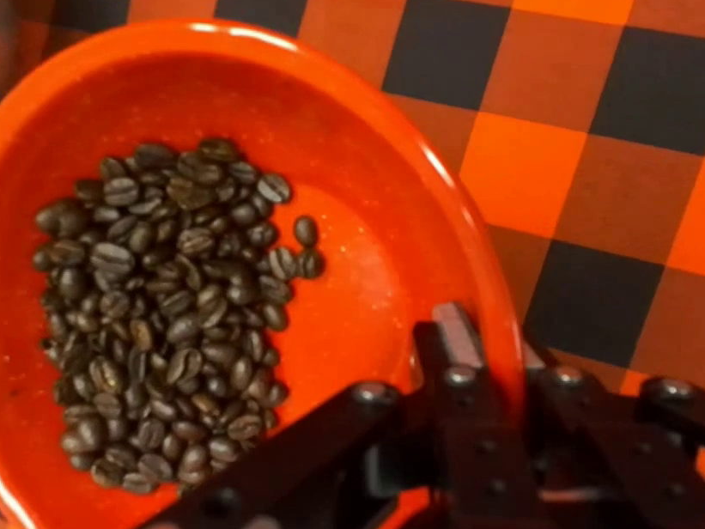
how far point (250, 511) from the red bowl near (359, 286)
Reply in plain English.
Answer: The real-world distance between point (250, 511) and the red bowl near (359, 286) is approximately 4.9 in.
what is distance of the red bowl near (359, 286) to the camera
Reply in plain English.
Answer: Measured from the camera, the red bowl near (359, 286) is 8.2 in away.
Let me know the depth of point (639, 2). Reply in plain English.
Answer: The distance from the camera to point (639, 2) is 9.0 in.
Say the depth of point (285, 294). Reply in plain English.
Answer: The depth of point (285, 294) is 8.3 in.
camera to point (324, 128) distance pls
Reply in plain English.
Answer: Point (324, 128) appears at a camera distance of 6.9 in.
